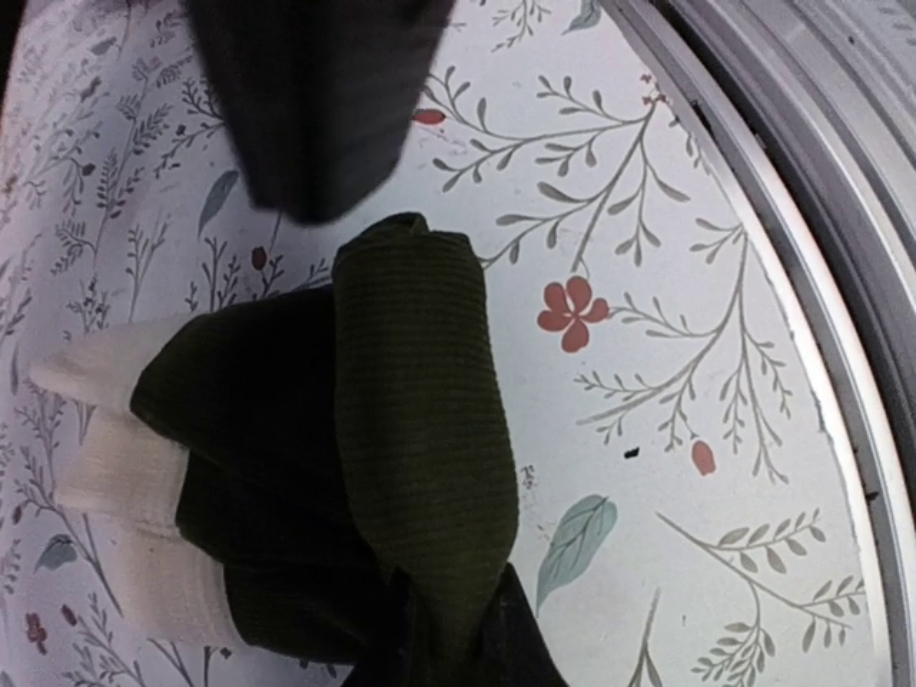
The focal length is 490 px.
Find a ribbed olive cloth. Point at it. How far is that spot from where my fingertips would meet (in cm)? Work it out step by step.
Where the fingertips would meet: pixel (455, 583), depth ≈ 9.4 cm
Ribbed olive cloth: pixel (424, 447), depth ≈ 8.2 cm
Ahead = object depth - fingertip depth = 8.2 - 9.4 = -1.2 cm
Right of the fingertips ≈ -0.5 cm
Down from the fingertips ≈ -3.3 cm
Distance = √(ahead² + right² + down²) = √((-1.2)² + (-0.5)² + (-3.3)²) = 3.5 cm
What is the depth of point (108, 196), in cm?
16.8
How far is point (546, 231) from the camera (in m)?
0.128
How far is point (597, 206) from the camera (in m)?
0.128
